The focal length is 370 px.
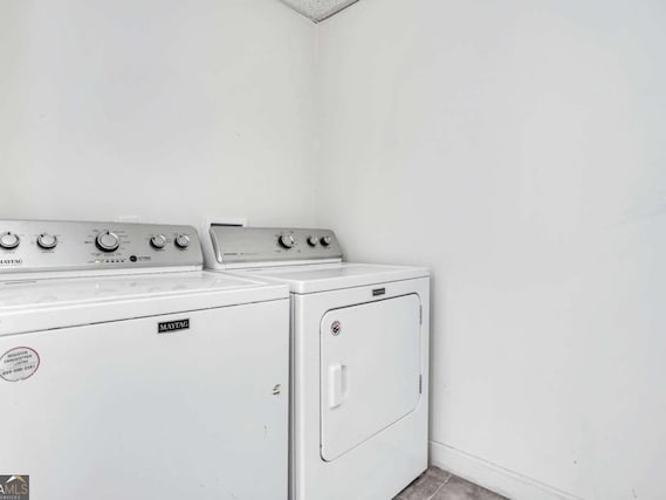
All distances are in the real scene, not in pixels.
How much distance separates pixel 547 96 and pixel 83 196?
1.78 m

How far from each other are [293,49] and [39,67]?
1254mm

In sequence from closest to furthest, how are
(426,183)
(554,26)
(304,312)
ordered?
1. (304,312)
2. (554,26)
3. (426,183)

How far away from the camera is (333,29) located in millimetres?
2135

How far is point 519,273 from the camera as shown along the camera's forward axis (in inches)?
56.6

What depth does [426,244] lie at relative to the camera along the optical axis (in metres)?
1.70

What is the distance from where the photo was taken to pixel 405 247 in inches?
70.1

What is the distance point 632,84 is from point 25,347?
69.5 inches

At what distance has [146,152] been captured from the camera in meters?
1.55

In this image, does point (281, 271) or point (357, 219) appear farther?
point (357, 219)

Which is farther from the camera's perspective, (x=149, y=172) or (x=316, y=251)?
(x=316, y=251)

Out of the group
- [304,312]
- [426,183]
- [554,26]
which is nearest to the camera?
[304,312]

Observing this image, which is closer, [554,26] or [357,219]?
[554,26]

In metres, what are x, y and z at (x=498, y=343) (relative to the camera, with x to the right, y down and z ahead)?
(0.67, 0.38, 1.49)

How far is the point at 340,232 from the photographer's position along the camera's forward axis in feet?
6.87

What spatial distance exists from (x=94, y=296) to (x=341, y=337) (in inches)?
27.7

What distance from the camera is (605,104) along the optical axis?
1248 mm

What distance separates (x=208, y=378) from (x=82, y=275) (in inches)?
23.2

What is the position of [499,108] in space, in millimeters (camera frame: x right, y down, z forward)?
(666, -568, 1484)

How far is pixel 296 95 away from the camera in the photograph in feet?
7.00

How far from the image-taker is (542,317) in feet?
4.54

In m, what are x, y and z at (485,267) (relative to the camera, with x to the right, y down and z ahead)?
(0.63, 0.07, 1.53)

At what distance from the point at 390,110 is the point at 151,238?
4.12 ft
